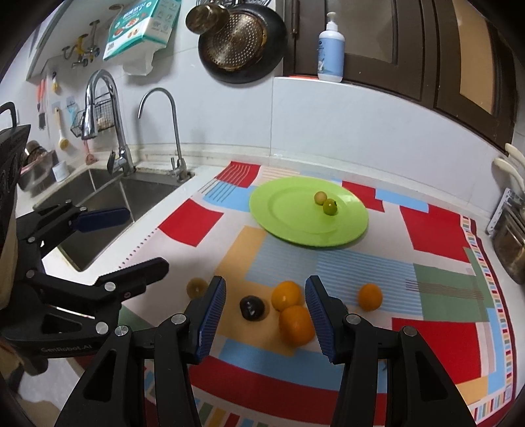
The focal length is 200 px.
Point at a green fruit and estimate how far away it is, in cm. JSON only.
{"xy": [328, 206], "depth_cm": 34.7}
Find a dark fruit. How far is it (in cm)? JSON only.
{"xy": [252, 306], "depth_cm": 19.7}
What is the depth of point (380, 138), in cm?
37.4
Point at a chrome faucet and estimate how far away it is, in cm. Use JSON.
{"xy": [124, 162], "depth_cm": 53.8}
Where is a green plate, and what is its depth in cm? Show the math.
Location: (283, 206)
Edges: (249, 203), (368, 220)
Apparent span = √((368 - 249)² + (220 - 203)²) = 120 px
Real span ≈ 21.4 cm
Distance = focal length × real span / apparent span = 200 × 21.4 / 120 = 35.7 cm
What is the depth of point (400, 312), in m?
0.202
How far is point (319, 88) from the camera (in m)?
0.356
